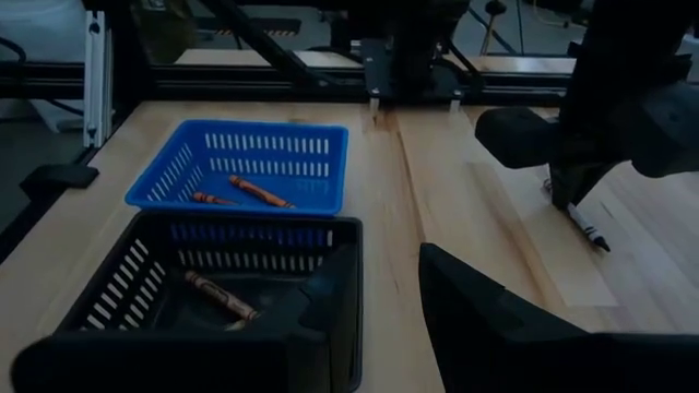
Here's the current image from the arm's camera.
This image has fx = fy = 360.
Input: Ignoring the half of the frame that the grey crayon @ [585, 227] is in, which half remains to look at, left or right?
Output: Left.
Input: If I slice the image with a vertical cut through the gripper, which piece, left or right, would contain the grey crayon @ [585, 227]?
Output: Right.
